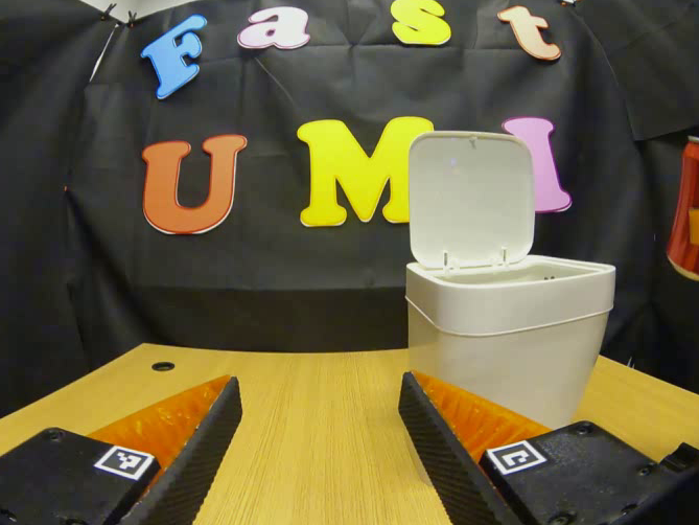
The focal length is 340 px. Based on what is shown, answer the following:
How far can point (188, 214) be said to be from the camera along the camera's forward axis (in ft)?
2.390

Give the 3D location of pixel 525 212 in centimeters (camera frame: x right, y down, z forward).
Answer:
(23.3, -6.9, 39.3)

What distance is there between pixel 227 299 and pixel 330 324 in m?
0.244

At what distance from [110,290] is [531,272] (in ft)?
3.047

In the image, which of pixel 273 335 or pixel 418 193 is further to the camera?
pixel 273 335

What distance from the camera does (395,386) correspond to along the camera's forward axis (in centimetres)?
56.2

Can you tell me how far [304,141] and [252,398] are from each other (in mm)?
642

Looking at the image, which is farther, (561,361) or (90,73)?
(90,73)

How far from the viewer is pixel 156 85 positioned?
2.301 ft

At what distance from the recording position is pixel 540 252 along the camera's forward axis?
0.766 meters

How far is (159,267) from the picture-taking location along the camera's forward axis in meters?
0.722

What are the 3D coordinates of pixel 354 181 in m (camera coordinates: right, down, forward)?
(0.014, -0.211, 0.746)

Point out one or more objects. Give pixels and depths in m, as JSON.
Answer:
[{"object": "wooden table", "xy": [284, 421], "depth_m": 0.442}]

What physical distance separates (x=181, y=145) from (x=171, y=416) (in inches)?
32.28

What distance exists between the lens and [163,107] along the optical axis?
0.709 m

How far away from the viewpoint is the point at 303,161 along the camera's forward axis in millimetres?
750

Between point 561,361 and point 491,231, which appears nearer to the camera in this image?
point 561,361

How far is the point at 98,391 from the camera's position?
1.406 feet
